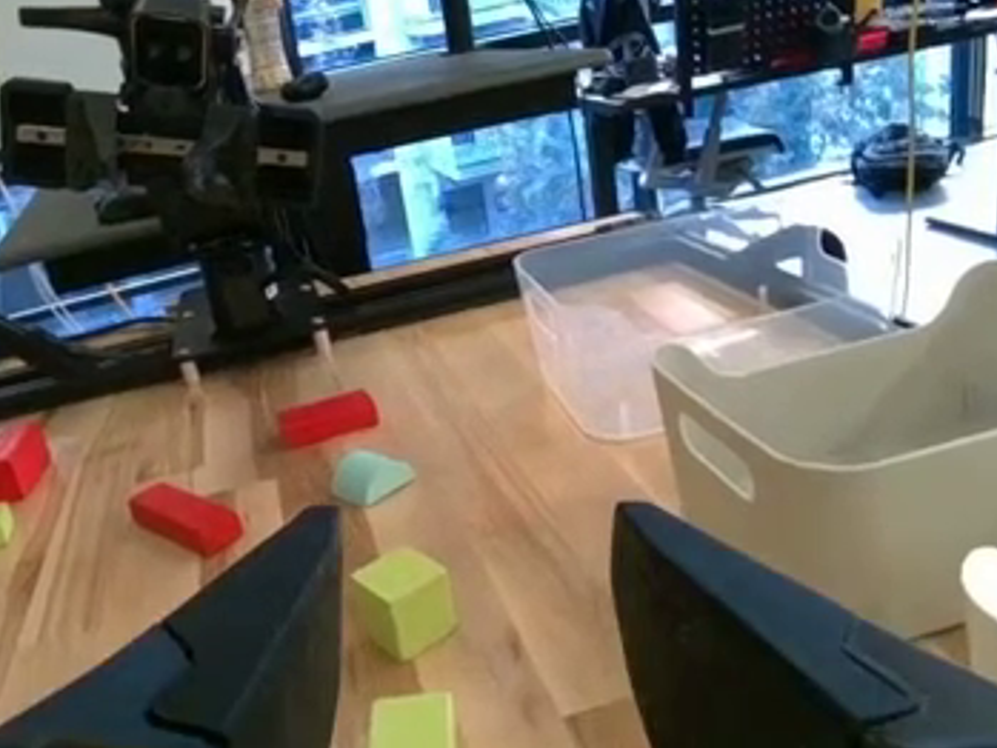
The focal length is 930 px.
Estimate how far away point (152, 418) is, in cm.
68.0
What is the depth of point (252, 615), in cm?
7.6
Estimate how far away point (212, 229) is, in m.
0.716
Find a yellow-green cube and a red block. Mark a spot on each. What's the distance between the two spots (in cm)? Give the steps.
Yellow-green cube: at (404, 583), depth ≈ 37.6 cm
Red block: at (169, 509), depth ≈ 50.8 cm
Gap in the image plane ≈ 12.8 cm
Depth gap = 50.8 - 37.6 = 13.2 cm
Total distance = √(gap in the image plane² + depth gap²) = √(12.8² + 13.2²) = 18.4 cm
